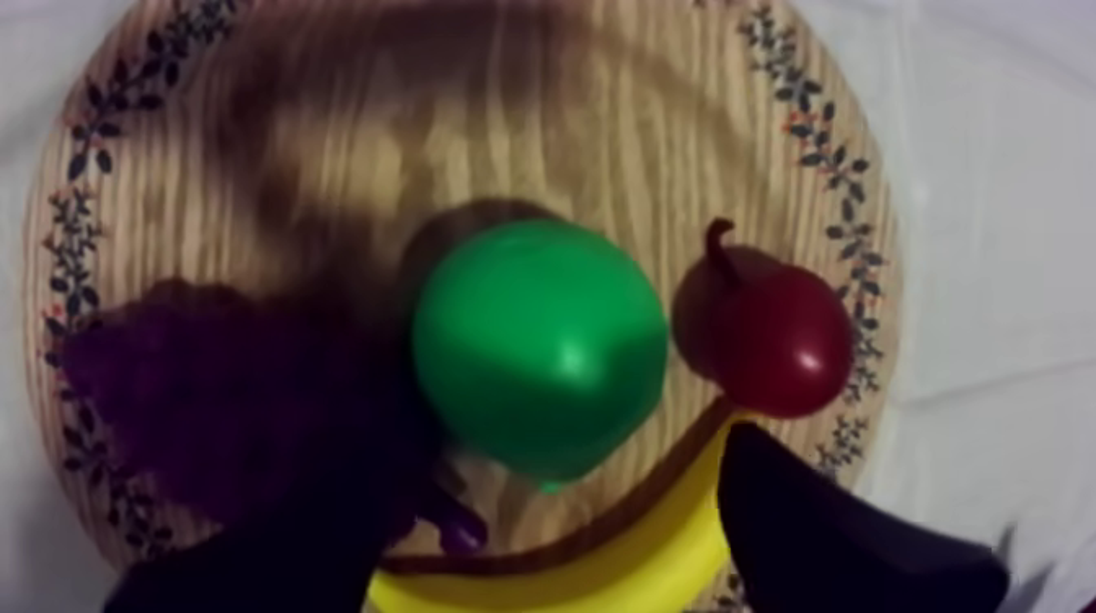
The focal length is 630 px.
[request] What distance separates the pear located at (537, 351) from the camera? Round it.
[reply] 15 cm
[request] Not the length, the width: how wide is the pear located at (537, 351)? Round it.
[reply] 7 cm
